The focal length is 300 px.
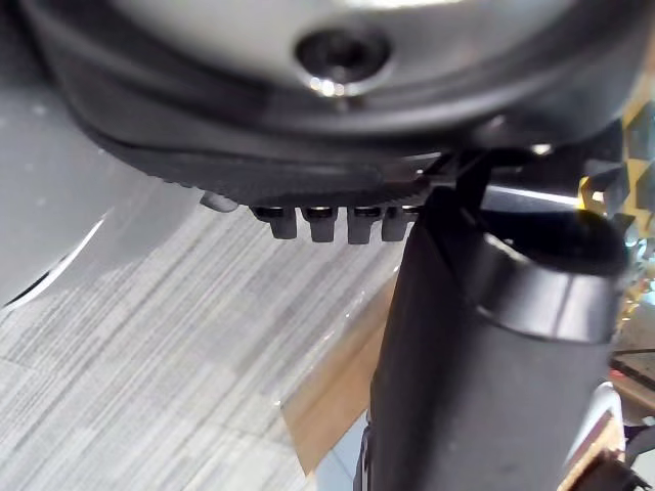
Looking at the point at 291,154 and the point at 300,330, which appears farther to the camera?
the point at 300,330

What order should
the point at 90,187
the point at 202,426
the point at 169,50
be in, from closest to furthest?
the point at 169,50 → the point at 90,187 → the point at 202,426

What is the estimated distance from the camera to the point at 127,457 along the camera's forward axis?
789 mm

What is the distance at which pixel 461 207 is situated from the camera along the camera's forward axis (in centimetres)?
5.2

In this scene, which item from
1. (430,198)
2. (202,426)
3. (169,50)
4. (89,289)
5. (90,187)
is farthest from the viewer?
(202,426)

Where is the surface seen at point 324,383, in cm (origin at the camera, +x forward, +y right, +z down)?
(86.8, -5.0, 34.8)

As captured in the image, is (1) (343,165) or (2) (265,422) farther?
(2) (265,422)

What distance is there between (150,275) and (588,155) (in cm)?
75.0

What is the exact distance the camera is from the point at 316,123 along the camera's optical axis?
0.046 metres

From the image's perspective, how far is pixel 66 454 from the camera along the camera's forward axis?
0.706 m

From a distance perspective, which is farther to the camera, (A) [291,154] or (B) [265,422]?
(B) [265,422]

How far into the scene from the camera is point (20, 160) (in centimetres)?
7.9

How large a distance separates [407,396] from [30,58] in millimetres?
107

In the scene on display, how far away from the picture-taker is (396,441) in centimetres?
6.3

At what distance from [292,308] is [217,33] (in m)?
0.838

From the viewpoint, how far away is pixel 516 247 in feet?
0.147

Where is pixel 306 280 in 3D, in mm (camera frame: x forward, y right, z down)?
(837, -99, 55)

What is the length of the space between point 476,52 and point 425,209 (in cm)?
2.8

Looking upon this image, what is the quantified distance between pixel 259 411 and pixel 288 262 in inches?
20.19

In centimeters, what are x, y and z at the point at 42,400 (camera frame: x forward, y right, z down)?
(63.7, -64.0, 29.8)

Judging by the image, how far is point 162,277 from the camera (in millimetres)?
661

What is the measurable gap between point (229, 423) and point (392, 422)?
1.027m

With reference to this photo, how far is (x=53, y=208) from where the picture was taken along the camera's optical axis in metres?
0.099
